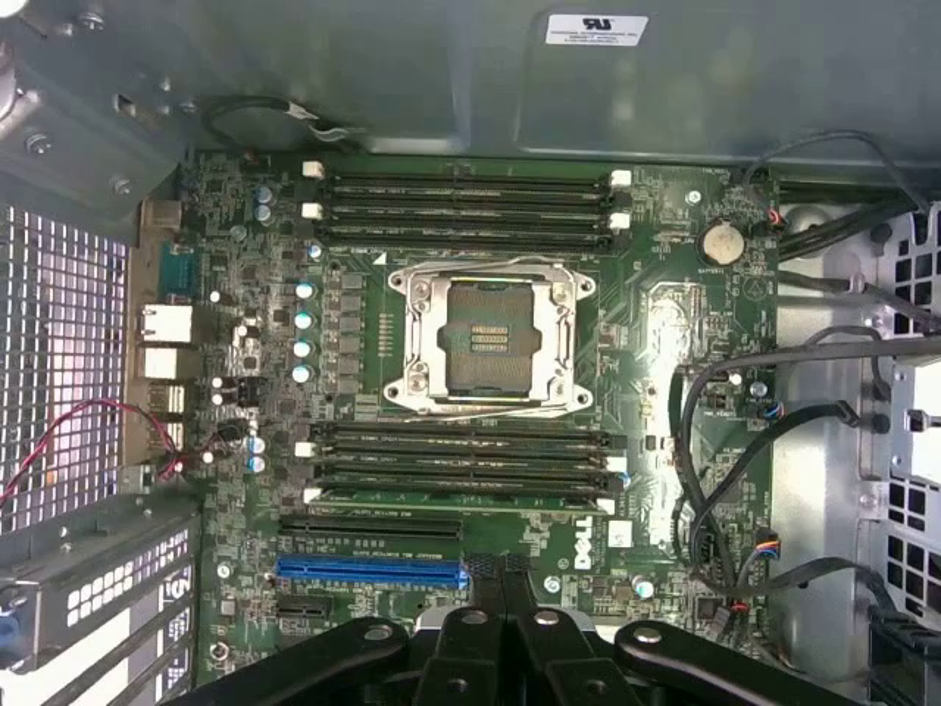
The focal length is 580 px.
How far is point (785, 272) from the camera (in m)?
0.303
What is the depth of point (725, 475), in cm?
29.0
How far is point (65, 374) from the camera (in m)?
0.224
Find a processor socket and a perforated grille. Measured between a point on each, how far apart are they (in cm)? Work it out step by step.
Processor socket: at (488, 324), depth ≈ 29.1 cm
Perforated grille: at (63, 272), depth ≈ 22.1 cm
Difference in the image plane ≈ 16.7 cm
Depth difference = 29.1 − 22.1 = 7.0 cm
Straight-line distance = √(difference in the image plane² + depth difference²) = √(16.7² + 7.0²) = 18.1 cm
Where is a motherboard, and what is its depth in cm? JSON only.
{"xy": [443, 344], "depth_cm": 29.1}
